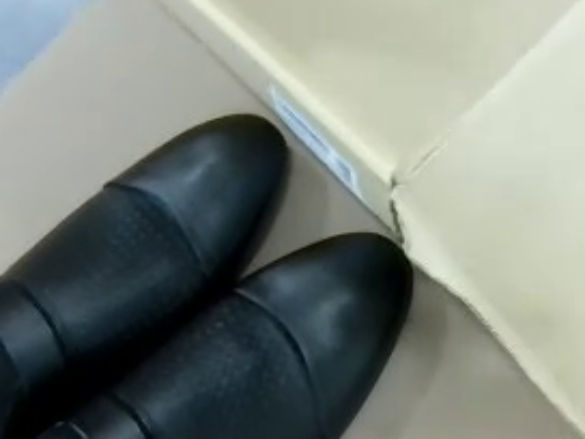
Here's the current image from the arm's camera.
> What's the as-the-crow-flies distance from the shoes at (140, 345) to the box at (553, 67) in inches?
8.3 in.
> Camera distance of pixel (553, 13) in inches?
15.2 in.
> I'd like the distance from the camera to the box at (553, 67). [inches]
10.2 in.
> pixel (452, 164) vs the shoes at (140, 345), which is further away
The shoes at (140, 345).
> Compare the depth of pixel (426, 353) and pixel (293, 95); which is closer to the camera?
Pixel (293, 95).
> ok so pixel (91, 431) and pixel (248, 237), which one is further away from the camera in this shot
Pixel (248, 237).
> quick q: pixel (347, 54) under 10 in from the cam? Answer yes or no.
No.
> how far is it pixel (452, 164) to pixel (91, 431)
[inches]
6.9 in.
